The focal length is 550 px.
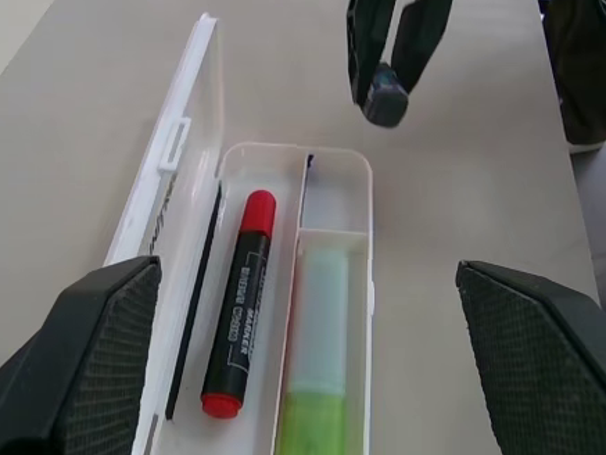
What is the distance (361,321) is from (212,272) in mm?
76

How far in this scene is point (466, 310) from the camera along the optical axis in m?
0.105

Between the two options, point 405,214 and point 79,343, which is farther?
point 405,214

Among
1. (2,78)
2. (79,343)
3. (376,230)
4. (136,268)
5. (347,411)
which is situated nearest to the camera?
(79,343)

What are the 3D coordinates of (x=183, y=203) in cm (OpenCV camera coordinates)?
(-5.7, -1.2, 26.0)

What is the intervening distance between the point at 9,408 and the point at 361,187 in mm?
260

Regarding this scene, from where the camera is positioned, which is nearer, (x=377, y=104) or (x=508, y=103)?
(x=377, y=104)

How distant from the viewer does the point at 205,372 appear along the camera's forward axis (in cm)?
23.8

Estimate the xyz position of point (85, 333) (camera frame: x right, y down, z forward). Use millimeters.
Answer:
(-28, 14, 68)

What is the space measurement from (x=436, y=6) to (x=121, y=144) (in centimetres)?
19.6

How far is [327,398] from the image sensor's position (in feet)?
0.755

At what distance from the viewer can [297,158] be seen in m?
0.319

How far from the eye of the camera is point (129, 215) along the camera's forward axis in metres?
0.173

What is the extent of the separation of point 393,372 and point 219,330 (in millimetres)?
78

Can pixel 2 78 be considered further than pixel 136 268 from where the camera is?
Yes

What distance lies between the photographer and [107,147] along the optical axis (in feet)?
1.083

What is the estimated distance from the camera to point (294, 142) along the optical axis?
1.082 feet

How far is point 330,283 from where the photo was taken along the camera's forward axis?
26.8 centimetres

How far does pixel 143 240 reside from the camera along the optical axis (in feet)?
0.591

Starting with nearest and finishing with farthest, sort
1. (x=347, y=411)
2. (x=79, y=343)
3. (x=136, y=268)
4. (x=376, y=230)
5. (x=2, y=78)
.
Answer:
1. (x=79, y=343)
2. (x=136, y=268)
3. (x=347, y=411)
4. (x=376, y=230)
5. (x=2, y=78)

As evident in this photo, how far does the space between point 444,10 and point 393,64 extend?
33 millimetres

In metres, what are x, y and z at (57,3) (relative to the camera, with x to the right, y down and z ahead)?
(-0.195, -0.178, 0.426)

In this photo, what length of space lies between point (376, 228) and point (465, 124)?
0.101 m
